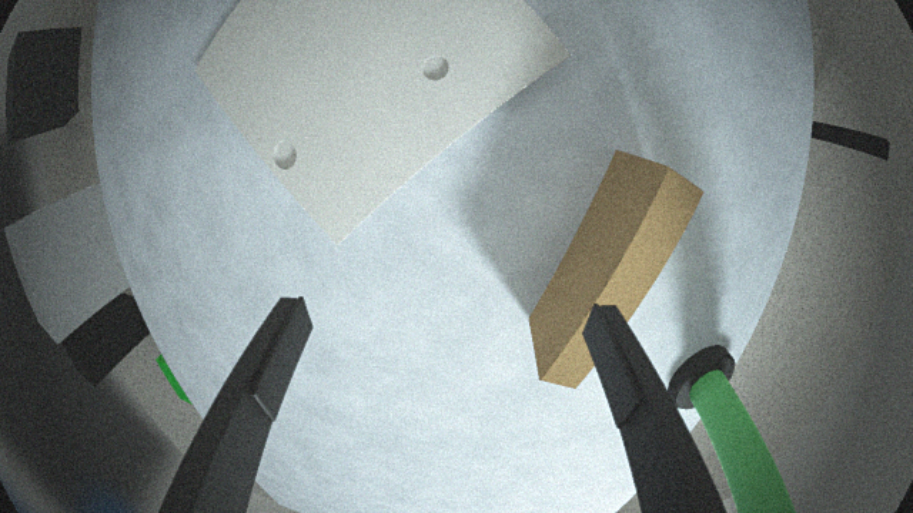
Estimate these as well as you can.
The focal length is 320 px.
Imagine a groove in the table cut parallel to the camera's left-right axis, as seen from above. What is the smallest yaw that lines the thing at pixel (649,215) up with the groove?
70 degrees

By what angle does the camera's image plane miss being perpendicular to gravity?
25 degrees

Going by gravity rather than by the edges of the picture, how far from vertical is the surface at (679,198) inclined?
90 degrees

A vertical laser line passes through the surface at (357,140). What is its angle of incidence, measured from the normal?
0 degrees

